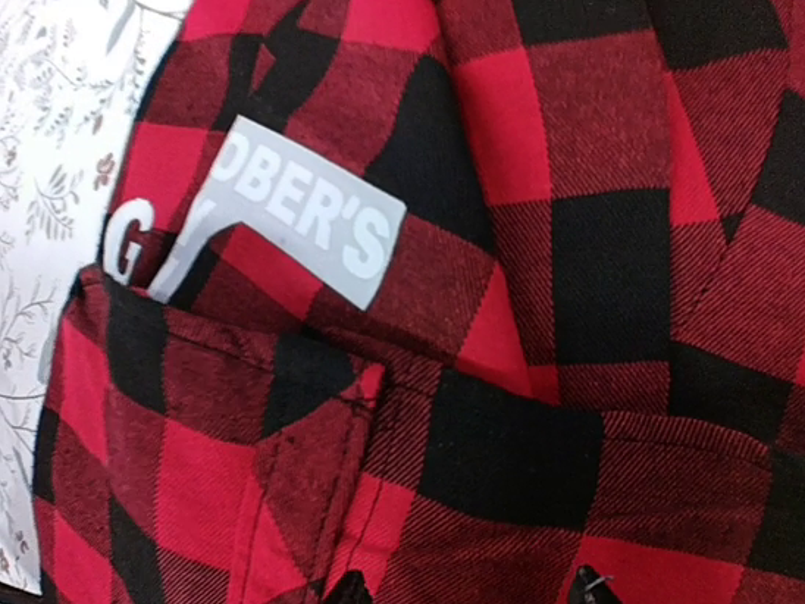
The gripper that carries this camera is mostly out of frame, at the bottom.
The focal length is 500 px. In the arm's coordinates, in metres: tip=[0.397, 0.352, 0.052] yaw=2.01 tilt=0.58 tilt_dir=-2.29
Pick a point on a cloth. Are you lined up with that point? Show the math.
Cloth: pixel (711, 457)
Spot straight below the gripper: (478, 573)
Offset right in the picture ≈ 0.050 m
Offset up in the picture ≈ 0.025 m
Picture right, in the arm's axes = (cos(yaw), sin(yaw)) = (cos(2.01), sin(2.01)) = (-0.425, 0.905)
Picture up, in the arm's axes = (-sin(yaw), cos(yaw)) = (-0.905, -0.425)
Move = offset right × picture right + offset up × picture up = 0.050 × (-0.425, 0.905) + 0.025 × (-0.905, -0.425) = (-0.044, 0.035) m
Goal = tip + move = (0.397, 0.352) + (-0.044, 0.035) = (0.353, 0.387) m
Distance to move = √((-0.044)² + 0.035²) = 0.056 m
Lined up (within 0.02 m)? 0.056 ≥ 0.02, so no
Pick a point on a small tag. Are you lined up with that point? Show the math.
Small tag: pixel (268, 182)
Spot straight below the gripper: (478, 573)
Offset right in the picture ≈ -0.058 m
Offset up in the picture ≈ 0.099 m
Picture right, in the arm's axes = (cos(yaw), sin(yaw)) = (cos(2.01), sin(2.01)) = (-0.425, 0.905)
Picture up, in the arm's axes = (-sin(yaw), cos(yaw)) = (-0.905, -0.425)
Move = offset right × picture right + offset up × picture up = -0.058 × (-0.425, 0.905) + 0.099 × (-0.905, -0.425) = (-0.065, -0.095) m
Goal = tip + move = (0.397, 0.352) + (-0.065, -0.095) = (0.332, 0.257) m
Distance to move = √((-0.065)² + (-0.095)²) = 0.115 m
Lined up (within 0.02 m)? 0.115 ≥ 0.02, so no
